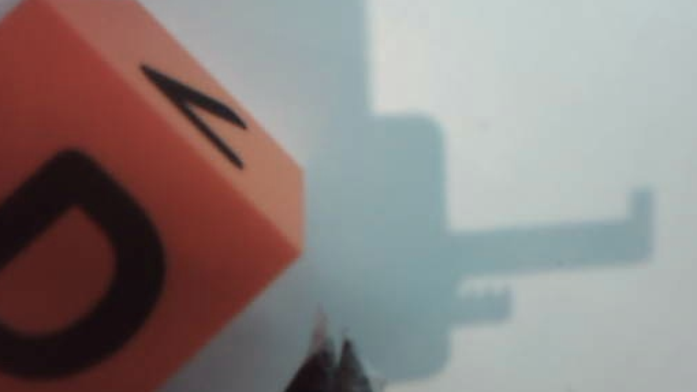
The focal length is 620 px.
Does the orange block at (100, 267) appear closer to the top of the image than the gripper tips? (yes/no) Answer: Yes.
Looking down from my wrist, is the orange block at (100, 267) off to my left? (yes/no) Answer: Yes.
